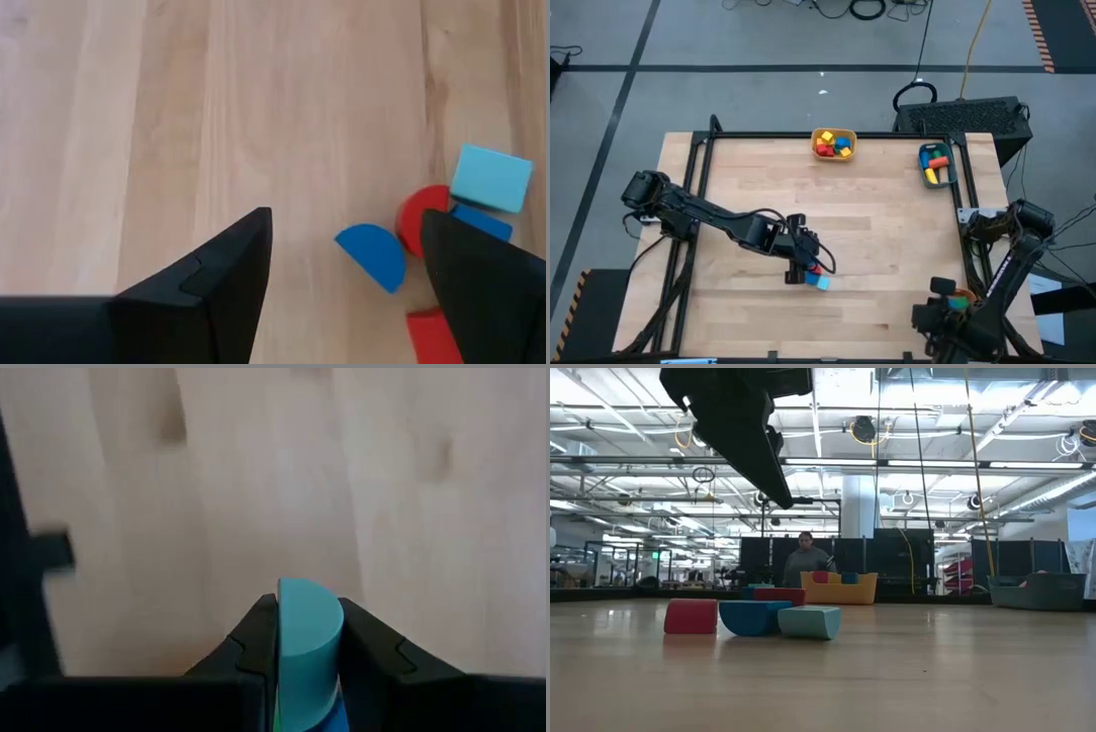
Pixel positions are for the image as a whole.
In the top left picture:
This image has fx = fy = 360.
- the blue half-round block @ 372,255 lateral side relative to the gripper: right
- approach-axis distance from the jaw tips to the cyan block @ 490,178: 78 millimetres
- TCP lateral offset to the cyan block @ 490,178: 82 millimetres to the right
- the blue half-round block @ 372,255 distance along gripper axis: 54 millimetres
